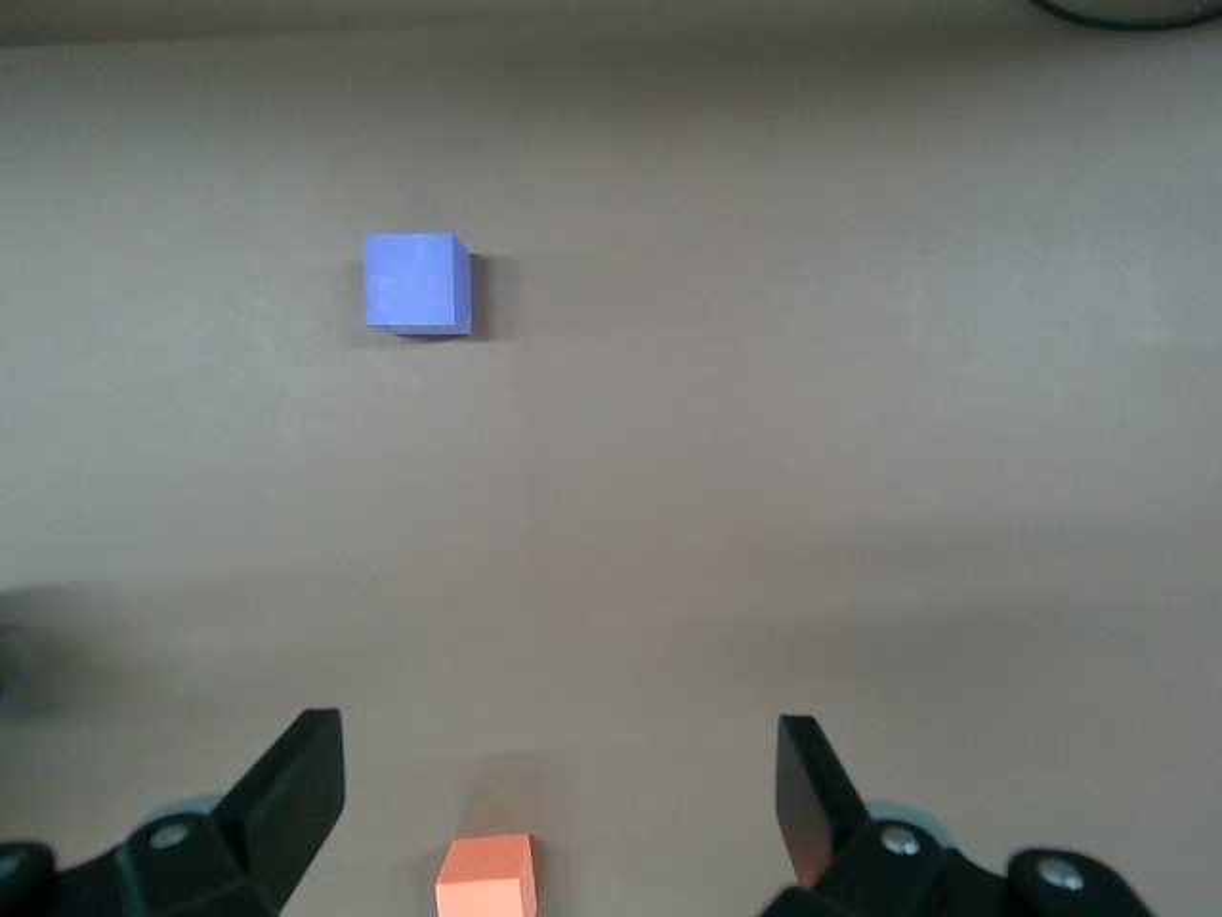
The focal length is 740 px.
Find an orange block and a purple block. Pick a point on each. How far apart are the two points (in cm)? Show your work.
Orange block: pixel (487, 877), depth ≈ 52.3 cm
Purple block: pixel (415, 285), depth ≈ 48.5 cm
Gap across the image ≈ 41.4 cm
Depth gap = 52.3 − 48.5 = 3.8 cm
Straight-line distance = √(gap across the image² + depth gap²) = √(41.4² + 3.8²) = 41.6 cm
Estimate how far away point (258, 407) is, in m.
0.549
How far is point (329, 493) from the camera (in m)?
0.555
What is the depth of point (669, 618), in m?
0.563
